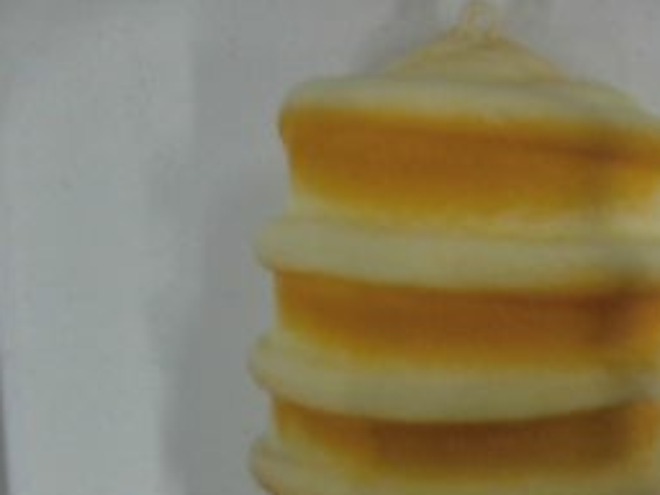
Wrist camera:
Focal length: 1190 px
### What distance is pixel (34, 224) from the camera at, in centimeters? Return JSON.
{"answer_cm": 19.4}

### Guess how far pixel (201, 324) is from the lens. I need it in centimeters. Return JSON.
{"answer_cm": 19.5}

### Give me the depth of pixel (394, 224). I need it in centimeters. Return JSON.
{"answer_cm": 15.2}

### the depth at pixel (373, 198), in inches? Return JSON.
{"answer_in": 6.0}

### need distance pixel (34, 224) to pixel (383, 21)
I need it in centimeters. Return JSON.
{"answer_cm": 6.3}

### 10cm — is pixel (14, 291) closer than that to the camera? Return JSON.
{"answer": false}

